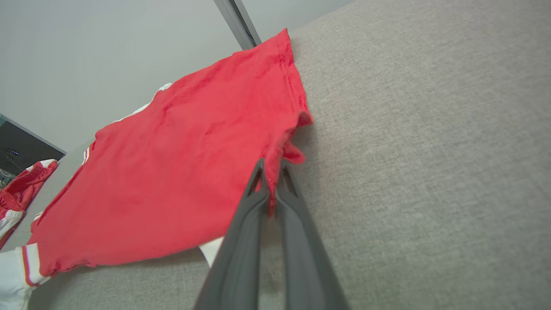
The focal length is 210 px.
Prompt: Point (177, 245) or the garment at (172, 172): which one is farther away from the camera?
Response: the garment at (172, 172)

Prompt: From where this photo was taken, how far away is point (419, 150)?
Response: 13.1 centimetres

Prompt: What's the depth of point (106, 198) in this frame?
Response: 24.2 centimetres

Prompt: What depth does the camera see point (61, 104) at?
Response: 74.7 centimetres

